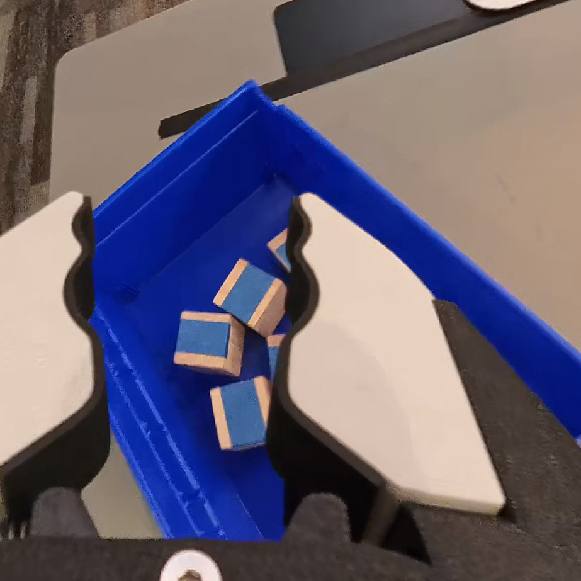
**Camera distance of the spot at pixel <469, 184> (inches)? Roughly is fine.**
Close to 16 in.

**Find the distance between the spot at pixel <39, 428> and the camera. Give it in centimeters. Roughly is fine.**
It's roughly 7 cm from the lens.

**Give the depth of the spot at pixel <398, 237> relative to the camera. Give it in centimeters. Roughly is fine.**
I'd estimate 33 cm.

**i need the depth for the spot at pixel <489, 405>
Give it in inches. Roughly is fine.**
It's roughly 3 in from the lens.

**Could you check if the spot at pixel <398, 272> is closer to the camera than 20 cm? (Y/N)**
Y

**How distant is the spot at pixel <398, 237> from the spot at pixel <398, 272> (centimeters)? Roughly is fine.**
I'd say 23 cm.

